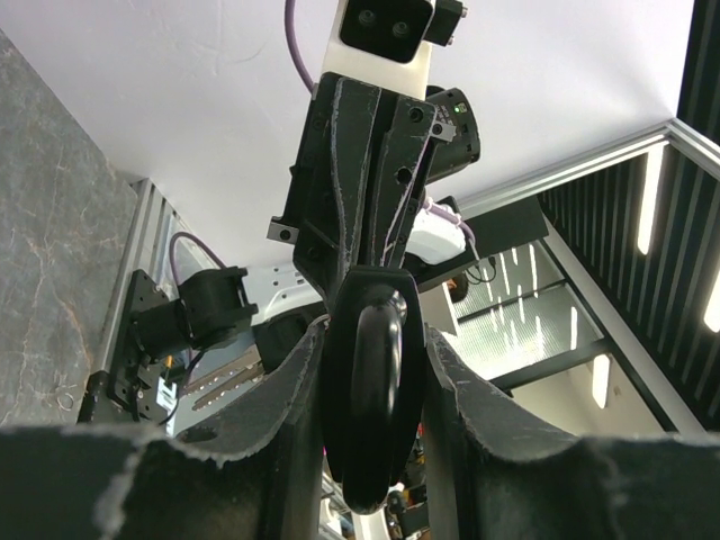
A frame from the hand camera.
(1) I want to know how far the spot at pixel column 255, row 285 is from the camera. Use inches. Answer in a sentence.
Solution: It's roughly 23.0 inches from the lens.
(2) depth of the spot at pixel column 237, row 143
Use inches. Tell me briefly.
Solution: Approximately 31.0 inches.
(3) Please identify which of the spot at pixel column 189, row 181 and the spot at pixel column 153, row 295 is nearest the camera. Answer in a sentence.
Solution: It's the spot at pixel column 153, row 295.
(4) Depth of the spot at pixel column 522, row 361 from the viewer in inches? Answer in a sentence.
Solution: It's 174.7 inches away.
